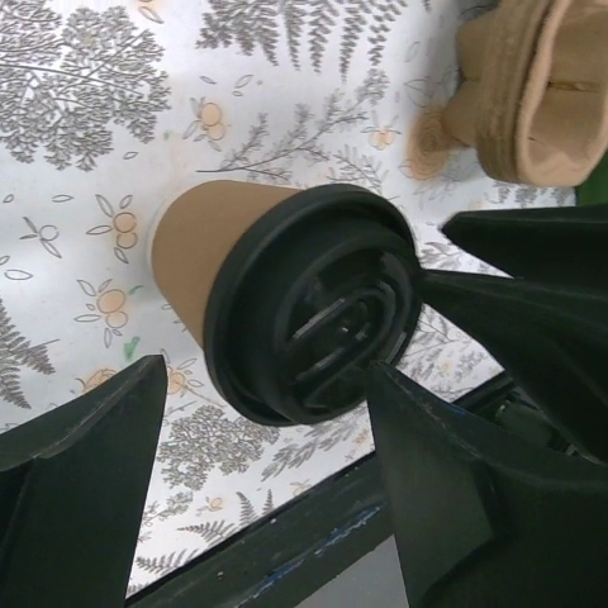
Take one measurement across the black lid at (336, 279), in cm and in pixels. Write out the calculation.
True size ≈ 8.4 cm
Endpoints: (230, 402), (397, 210)
Size in pixels = √((397 - 230)² + (402 - 210)²) = 254 px
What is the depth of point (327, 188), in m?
0.156
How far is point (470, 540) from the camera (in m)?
0.073
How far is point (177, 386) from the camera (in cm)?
26.7
